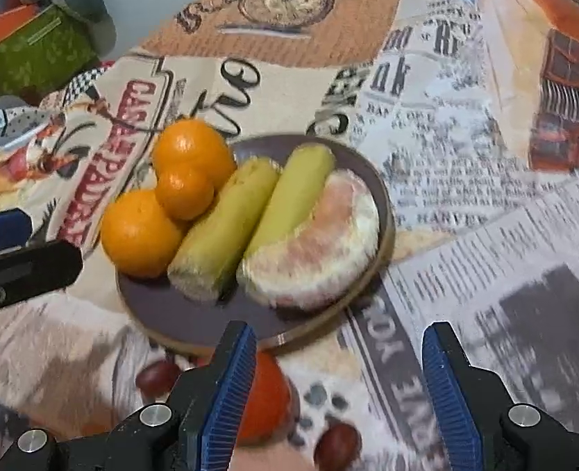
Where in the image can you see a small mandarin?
[185, 190]

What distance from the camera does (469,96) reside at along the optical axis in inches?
13.98

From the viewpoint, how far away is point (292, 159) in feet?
0.966

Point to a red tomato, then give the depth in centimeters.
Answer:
[264, 398], 18.7 centimeters

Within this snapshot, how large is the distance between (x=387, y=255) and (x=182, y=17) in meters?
0.471

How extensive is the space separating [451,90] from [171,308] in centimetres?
31.1

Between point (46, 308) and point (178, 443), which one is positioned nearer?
point (178, 443)

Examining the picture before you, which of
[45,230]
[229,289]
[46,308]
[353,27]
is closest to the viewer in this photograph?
[229,289]

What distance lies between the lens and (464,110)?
13.76 inches

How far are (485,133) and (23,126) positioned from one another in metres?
0.749

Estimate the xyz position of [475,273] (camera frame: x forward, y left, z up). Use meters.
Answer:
(0.242, -0.112, -0.023)

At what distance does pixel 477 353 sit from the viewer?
0.213 m

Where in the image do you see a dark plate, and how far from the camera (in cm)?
[181,314], 26.4 cm

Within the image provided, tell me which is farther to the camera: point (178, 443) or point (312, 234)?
point (312, 234)

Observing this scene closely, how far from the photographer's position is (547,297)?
21.9 centimetres

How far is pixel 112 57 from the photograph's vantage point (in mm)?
1566

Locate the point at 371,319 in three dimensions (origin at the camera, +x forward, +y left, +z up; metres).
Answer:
(0.240, -0.046, -0.048)

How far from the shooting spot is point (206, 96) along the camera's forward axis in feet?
1.508

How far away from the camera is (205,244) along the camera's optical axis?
256 mm

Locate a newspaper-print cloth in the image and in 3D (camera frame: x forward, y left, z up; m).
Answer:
(557, 220), at (0.250, -0.180, 0.010)

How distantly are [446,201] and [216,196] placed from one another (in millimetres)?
159
